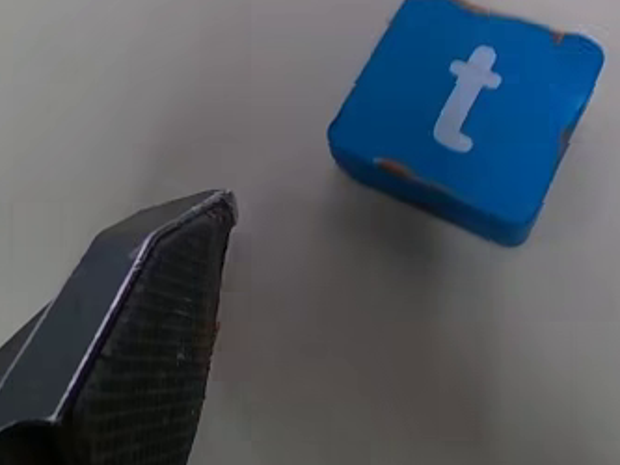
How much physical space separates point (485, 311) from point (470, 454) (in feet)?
0.06

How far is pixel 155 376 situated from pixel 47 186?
0.05 meters

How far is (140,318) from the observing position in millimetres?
71

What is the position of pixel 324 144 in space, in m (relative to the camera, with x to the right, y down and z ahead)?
(0.002, -0.014, 0.111)

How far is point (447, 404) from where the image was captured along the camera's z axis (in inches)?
3.79

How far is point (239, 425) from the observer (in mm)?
95

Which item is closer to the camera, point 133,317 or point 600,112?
point 133,317

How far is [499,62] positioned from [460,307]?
0.115 ft

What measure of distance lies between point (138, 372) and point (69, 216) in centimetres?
4.7

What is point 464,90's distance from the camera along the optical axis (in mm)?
100

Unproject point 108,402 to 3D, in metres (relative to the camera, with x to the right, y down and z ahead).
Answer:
(-0.017, 0.014, 0.066)

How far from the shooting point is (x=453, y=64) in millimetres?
102

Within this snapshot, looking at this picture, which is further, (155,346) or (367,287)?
(367,287)

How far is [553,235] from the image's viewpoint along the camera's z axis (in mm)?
103

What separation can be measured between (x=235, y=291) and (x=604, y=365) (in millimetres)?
50

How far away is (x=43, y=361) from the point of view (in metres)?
0.06

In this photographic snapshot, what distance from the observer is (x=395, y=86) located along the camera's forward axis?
101 mm

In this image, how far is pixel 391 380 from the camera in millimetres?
98

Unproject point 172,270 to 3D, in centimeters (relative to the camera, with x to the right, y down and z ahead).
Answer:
(-1.4, 0.4, 7.9)

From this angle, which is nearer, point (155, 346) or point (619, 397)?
point (155, 346)
